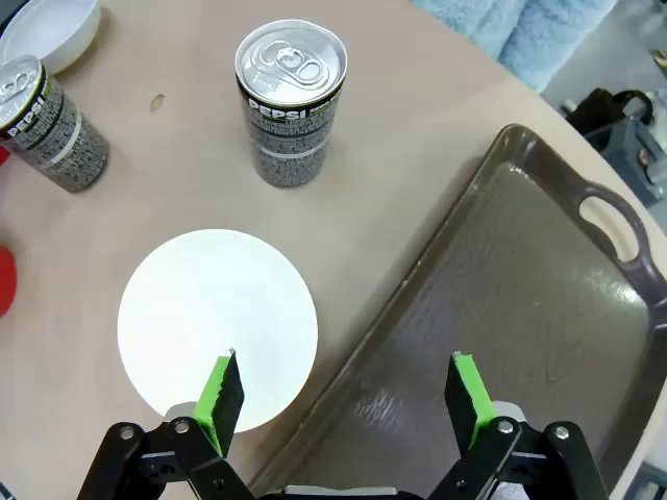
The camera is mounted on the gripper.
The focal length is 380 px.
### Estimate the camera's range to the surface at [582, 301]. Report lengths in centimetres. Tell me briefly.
The camera is 26.8 centimeters from the surface at [582, 301].

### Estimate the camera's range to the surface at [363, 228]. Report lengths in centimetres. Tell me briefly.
The camera is 26.2 centimeters from the surface at [363, 228].

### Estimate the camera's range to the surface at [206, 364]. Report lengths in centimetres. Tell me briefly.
The camera is 18.9 centimeters from the surface at [206, 364].

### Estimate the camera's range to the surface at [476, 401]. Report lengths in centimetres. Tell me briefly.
The camera is 10.2 centimeters from the surface at [476, 401].

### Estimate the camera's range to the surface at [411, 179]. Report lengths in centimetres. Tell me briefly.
The camera is 27.3 centimeters from the surface at [411, 179].

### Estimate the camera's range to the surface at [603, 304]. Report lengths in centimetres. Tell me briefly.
The camera is 26.9 centimeters from the surface at [603, 304].

